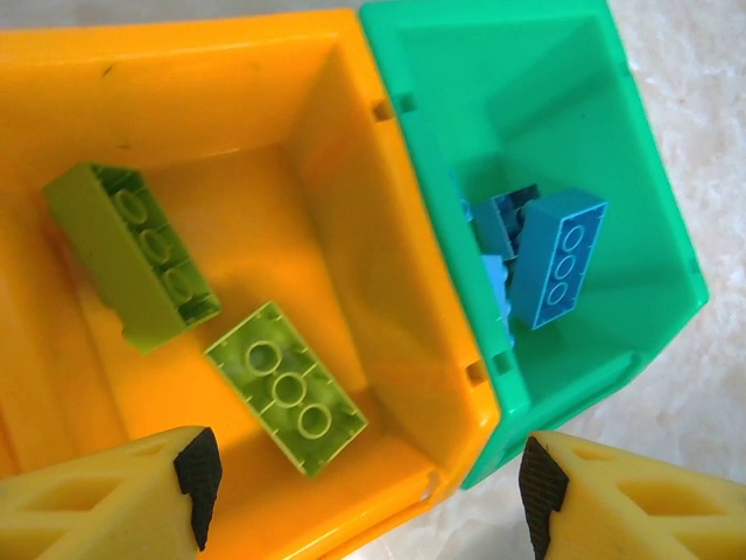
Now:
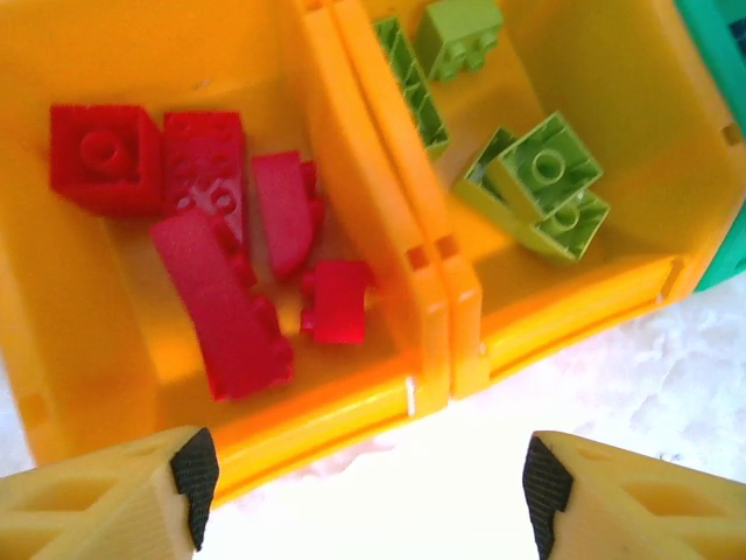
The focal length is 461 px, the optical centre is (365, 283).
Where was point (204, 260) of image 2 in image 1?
out of view
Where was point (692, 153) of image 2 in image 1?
[443, 379]
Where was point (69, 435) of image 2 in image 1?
out of view
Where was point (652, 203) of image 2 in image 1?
[415, 404]
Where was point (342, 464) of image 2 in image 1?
out of view
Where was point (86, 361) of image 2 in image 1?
out of view
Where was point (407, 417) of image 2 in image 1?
out of view
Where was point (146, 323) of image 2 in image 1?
out of view
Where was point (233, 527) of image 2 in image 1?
out of view
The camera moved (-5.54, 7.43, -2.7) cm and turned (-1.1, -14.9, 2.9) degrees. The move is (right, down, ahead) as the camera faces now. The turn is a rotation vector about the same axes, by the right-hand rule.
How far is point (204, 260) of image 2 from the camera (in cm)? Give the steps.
Same point in image 1: out of view, so can't triangulate
Depth ≈ 15.0 cm
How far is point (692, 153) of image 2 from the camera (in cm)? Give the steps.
Same point in image 1: (443, 379)
Lens distortion: small
With the camera's turn undone = (443, 379) rotated by (1.1, 14.9, -2.9) degrees = (580, 370)
Disparity in y = 370 - 153 = 217 px
Pixels from centre = 370 - 283 = 87 px
Depth = (focal length · move down - pixels from centre · move ahead) / disparity = (461 · 7.43 - 87 · (-2.7)) / 217 = (3425.23 - (-234.9)) / 217 = 3660.13 / 217 = 16.9 cm
